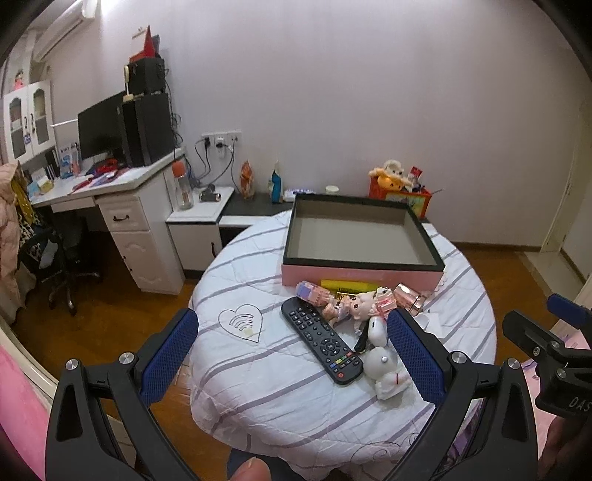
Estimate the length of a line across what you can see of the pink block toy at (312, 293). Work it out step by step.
Actual size ≈ 5.3 cm
Endpoints: (296, 285), (328, 301)
Apparent size = sqrt((328 - 296)^2 + (301 - 285)^2) = 36 px
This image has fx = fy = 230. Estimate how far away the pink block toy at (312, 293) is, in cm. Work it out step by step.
Depth = focal length * actual size / apparent size = 230 * 5.3 / 36 = 33.9 cm
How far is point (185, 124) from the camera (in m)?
1.134
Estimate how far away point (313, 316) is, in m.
0.311
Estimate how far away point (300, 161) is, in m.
1.280
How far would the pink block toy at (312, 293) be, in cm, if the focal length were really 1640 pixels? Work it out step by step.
Depth = focal length * actual size / apparent size = 1640 * 5.3 / 36 = 241.4 cm
